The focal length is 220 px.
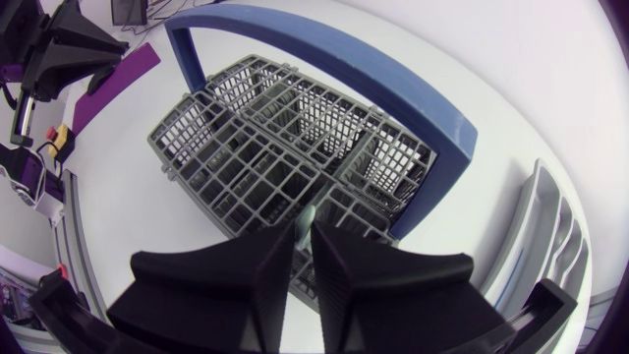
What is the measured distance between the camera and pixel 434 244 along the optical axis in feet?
0.762

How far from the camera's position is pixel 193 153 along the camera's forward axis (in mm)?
147

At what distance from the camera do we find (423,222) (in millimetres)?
247

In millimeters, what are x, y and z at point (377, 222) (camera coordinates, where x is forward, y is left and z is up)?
(129, -44, -35)

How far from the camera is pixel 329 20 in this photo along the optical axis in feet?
1.664

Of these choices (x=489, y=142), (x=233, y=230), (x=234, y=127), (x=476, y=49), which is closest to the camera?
(x=233, y=230)

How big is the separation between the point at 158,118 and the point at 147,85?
154 mm

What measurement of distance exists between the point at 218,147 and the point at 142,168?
0.815ft

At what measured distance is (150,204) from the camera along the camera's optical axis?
10.54 inches

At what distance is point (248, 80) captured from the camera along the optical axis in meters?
0.206

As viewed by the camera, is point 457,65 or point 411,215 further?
point 457,65

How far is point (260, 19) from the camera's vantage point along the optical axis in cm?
7.4

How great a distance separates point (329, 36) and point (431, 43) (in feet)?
1.954

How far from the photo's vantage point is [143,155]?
12.19 inches

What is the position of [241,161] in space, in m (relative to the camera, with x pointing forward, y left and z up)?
(0.142, 0.042, 0.003)

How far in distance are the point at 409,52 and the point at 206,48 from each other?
486 mm

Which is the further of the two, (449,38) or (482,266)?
(449,38)
